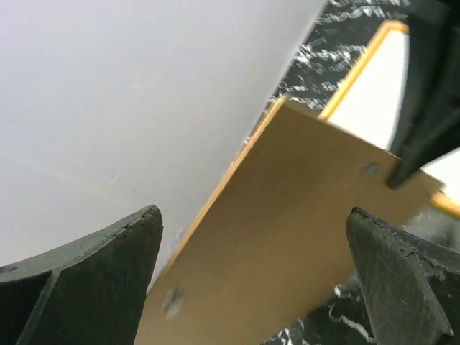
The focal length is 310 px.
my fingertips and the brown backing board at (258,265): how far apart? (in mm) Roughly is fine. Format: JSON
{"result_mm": 69}
